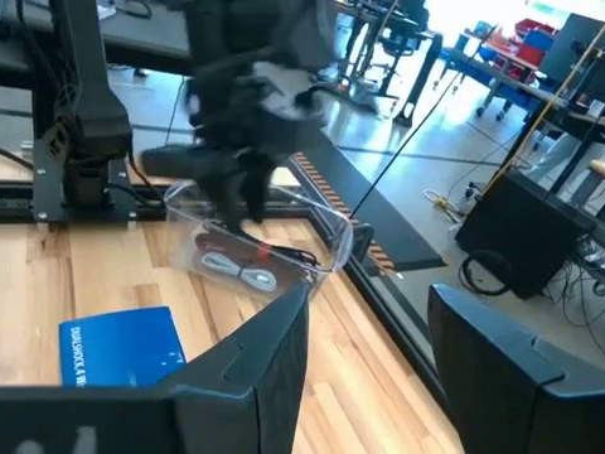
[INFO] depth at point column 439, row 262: 95.7 in
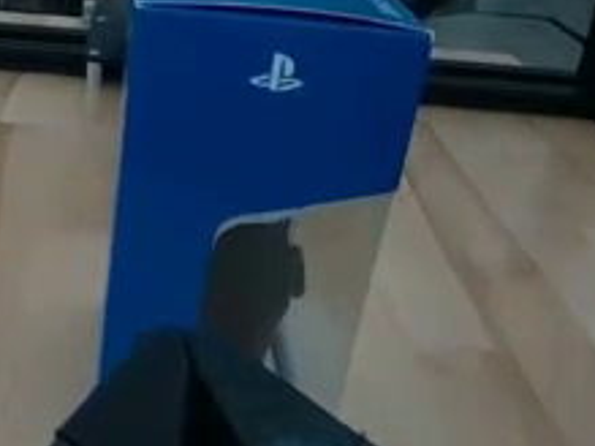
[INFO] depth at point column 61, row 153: 22.7 in
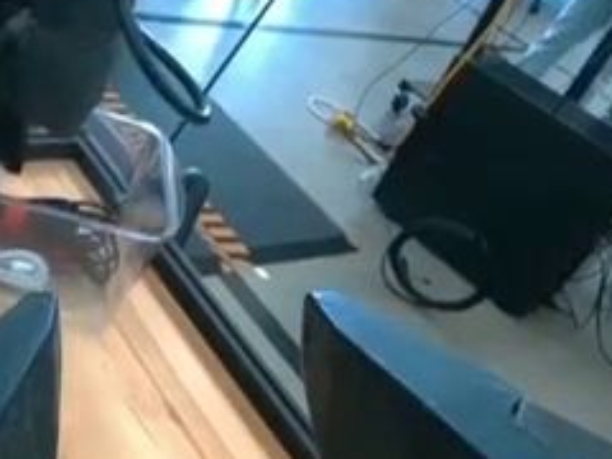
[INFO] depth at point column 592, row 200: 98.9 in
